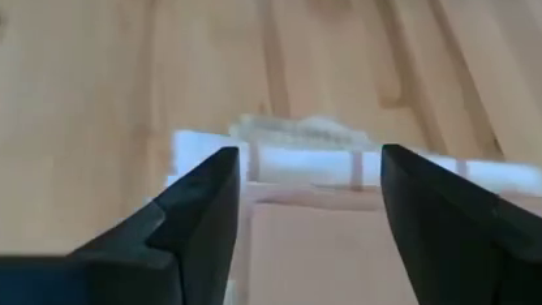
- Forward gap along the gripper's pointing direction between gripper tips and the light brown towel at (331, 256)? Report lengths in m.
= 0.087
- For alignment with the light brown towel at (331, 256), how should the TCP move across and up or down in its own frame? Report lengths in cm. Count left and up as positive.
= (-2.2, -10.2)
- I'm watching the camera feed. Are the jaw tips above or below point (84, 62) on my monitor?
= below
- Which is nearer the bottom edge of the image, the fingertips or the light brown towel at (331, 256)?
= the light brown towel at (331, 256)
